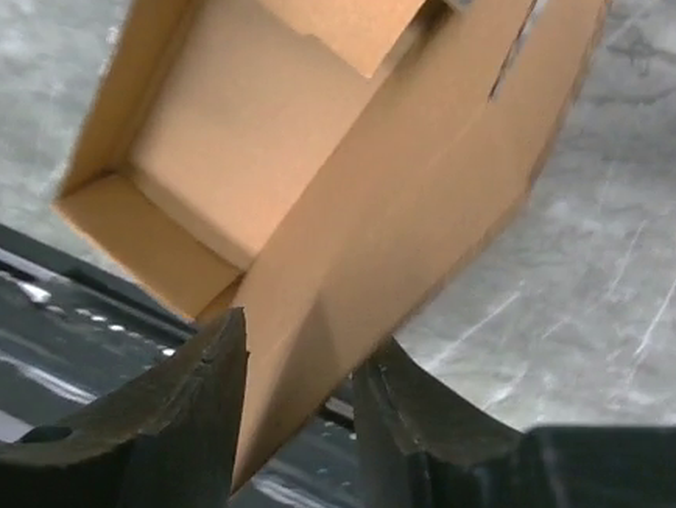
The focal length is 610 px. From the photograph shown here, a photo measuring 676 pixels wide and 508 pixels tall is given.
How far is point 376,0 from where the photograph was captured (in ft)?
0.691

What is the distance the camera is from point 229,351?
0.126m

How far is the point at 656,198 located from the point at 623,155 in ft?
0.077

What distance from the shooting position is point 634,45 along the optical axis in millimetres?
238

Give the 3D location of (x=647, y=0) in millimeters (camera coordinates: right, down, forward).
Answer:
(116, -95, 231)

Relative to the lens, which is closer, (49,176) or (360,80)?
(360,80)

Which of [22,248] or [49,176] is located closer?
[49,176]

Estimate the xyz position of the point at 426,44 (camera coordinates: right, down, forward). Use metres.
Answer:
(0.034, -0.082, 0.241)

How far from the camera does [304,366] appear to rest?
142 mm

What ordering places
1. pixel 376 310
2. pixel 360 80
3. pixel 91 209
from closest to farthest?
1. pixel 376 310
2. pixel 360 80
3. pixel 91 209

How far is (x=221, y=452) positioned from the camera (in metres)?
0.120

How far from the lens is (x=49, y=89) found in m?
0.324

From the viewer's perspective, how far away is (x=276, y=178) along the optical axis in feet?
0.994

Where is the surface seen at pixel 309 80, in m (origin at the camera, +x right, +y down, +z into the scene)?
(-0.013, -0.079, 0.278)

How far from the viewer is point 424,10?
250mm

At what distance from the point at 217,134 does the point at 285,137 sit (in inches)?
1.45

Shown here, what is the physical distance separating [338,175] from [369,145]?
0.024 meters

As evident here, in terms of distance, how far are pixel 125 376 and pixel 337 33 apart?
26.6 cm

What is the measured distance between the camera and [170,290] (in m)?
0.296

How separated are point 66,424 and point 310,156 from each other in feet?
0.740

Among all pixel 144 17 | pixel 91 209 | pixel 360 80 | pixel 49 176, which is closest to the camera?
pixel 144 17

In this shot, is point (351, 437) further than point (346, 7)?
Yes

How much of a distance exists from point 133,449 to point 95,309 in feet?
1.095
